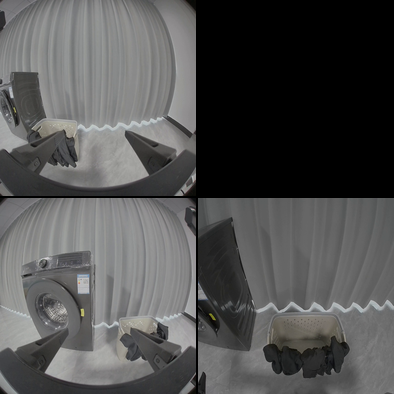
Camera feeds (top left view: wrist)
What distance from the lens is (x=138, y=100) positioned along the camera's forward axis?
877 mm

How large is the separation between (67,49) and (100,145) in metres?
1.151

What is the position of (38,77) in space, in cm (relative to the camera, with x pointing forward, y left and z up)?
(65.2, 77.6, 26.5)

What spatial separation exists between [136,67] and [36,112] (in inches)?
53.84

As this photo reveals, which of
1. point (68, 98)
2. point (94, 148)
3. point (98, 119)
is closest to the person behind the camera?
point (94, 148)

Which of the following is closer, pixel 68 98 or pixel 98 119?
pixel 68 98

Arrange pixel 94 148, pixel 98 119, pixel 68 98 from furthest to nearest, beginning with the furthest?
1. pixel 98 119
2. pixel 68 98
3. pixel 94 148

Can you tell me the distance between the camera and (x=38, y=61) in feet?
1.946

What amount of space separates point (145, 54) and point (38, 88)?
1490mm

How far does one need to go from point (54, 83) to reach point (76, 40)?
0.576 meters

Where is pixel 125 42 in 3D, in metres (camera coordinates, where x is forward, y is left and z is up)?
(0.647, -0.356, 0.680)

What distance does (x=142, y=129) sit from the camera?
34.55 inches

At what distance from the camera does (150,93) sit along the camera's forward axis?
33.22 inches

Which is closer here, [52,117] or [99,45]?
[99,45]

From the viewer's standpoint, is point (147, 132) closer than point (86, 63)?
No

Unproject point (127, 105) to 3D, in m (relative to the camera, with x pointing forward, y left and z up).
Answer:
(0.887, -0.410, -0.097)

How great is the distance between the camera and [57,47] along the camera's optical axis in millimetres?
599

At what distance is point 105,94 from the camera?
2.624 feet

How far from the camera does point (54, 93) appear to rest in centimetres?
73.2

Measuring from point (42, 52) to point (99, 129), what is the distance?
1.343m

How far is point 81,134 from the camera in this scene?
2.690ft

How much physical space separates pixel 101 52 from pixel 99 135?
1.017 meters

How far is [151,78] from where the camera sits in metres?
0.773
